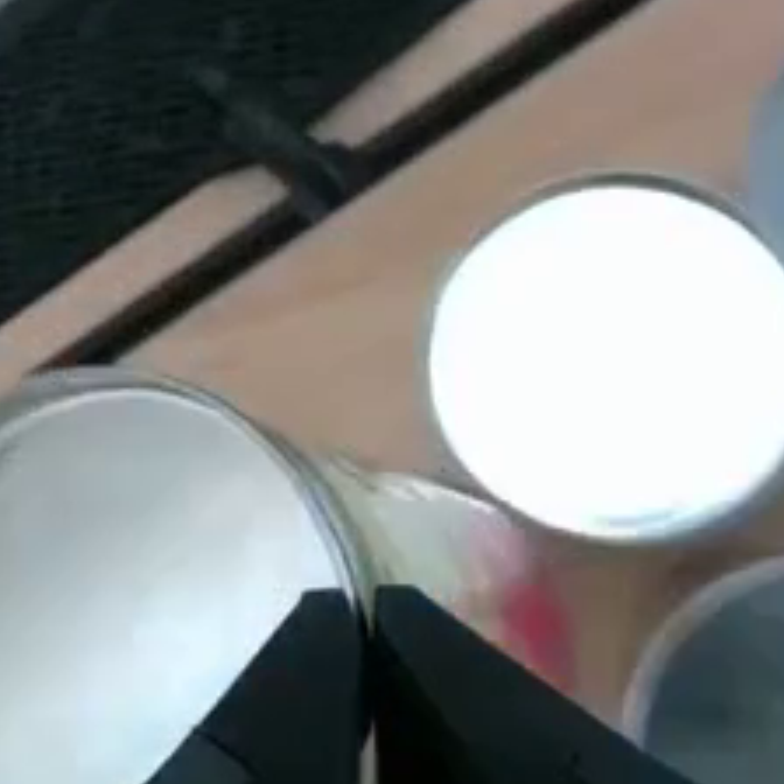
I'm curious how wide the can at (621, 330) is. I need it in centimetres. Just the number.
6.7
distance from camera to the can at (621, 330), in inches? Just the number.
8.1
